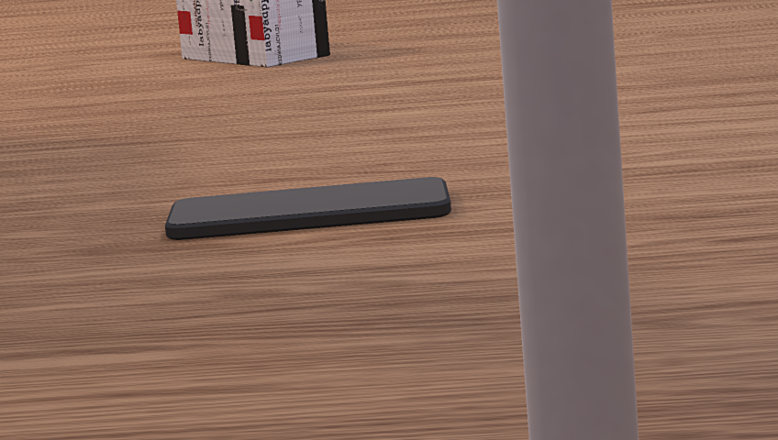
<question>Camera-to-phone at (308, 208) range, in centimeters? Round it.</question>
<answer>110</answer>
<question>For this image, determine the depth of point (268, 67). Report lengths in centimeters. Round it.</question>
<answer>168</answer>
<question>Of point (706, 207) and point (550, 274), which sits deeper in the scene?</question>
<answer>point (706, 207)</answer>
<question>From the camera, how far is point (265, 225), in centimeters? Round it.</question>
<answer>109</answer>
<question>From the camera's point of view, which is nearer: point (337, 219) or point (355, 64)?</question>
<answer>point (337, 219)</answer>
<question>What distance separates point (257, 219) from the camera, in centimeters? Round it.</question>
<answer>109</answer>
